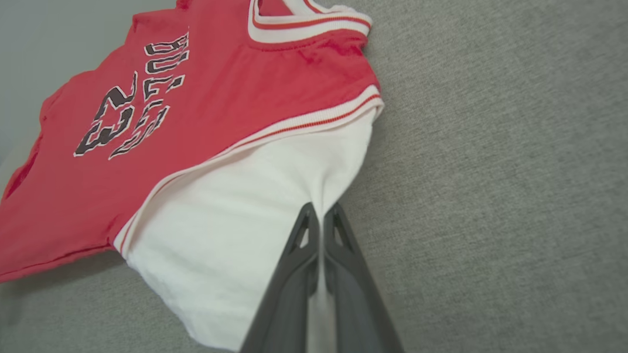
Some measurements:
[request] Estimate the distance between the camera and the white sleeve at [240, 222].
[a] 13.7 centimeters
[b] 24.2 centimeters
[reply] [a] 13.7 centimeters
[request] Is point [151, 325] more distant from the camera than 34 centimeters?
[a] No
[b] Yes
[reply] [a] No
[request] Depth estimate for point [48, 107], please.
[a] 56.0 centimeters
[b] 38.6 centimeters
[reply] [b] 38.6 centimeters
